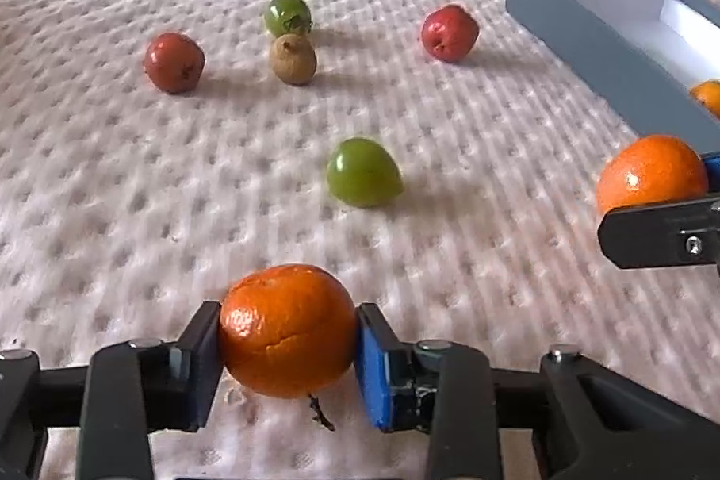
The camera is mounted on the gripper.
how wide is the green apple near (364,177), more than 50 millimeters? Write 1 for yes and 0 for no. 0
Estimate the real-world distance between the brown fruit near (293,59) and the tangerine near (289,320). A straight line from the brown fruit near (293,59) to the tangerine near (289,320) would be 197 millimeters long.
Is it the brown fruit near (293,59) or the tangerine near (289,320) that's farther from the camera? For the brown fruit near (293,59) versus the tangerine near (289,320), the deeper object is the brown fruit.
